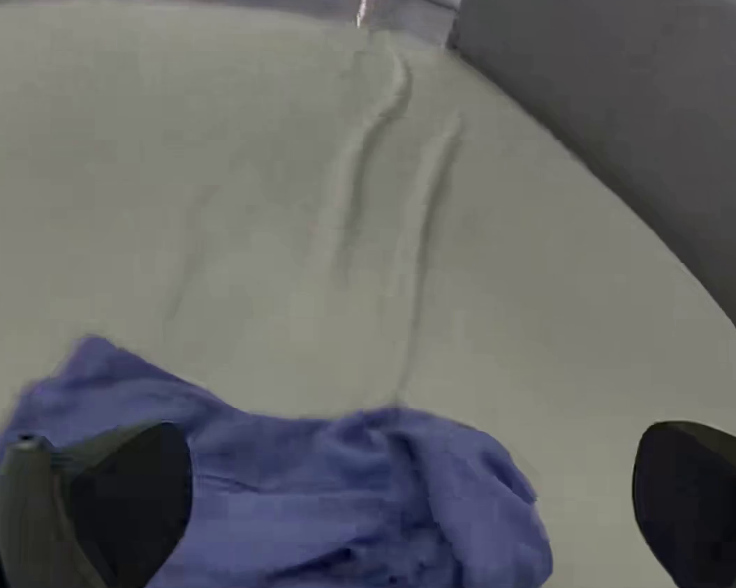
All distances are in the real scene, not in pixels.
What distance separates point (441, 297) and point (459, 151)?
1.120 feet

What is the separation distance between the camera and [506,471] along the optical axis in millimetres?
271

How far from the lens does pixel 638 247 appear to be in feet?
1.935

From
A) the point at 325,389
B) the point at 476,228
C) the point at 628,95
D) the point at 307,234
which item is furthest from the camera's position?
the point at 628,95

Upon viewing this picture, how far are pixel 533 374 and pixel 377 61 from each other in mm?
790

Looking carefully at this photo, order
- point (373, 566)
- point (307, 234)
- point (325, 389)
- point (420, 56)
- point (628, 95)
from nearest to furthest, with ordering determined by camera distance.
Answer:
1. point (373, 566)
2. point (325, 389)
3. point (307, 234)
4. point (628, 95)
5. point (420, 56)

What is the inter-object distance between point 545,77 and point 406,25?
153.21 inches

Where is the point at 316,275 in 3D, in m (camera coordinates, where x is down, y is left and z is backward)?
(-0.017, 0.047, -0.364)

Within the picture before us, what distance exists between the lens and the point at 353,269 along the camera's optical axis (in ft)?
1.248

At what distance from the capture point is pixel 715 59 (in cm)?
43.6

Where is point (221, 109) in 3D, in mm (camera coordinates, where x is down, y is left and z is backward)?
(-250, 213, -495)

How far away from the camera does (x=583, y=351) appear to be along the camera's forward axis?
1.289 ft

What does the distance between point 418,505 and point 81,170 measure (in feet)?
1.468

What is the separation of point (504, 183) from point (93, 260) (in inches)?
22.19

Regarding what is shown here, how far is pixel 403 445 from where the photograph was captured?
26.8cm

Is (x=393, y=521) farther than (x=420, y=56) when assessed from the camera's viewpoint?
No

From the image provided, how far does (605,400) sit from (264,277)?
14.02 inches

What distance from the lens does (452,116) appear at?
2.337ft

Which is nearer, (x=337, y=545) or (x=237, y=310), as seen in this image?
(x=337, y=545)

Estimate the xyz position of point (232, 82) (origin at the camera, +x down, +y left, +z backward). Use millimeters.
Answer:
(-331, 227, -558)

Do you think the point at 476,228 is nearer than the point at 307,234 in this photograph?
No

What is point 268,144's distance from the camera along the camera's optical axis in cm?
47.2

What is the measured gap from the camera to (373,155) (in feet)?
1.731
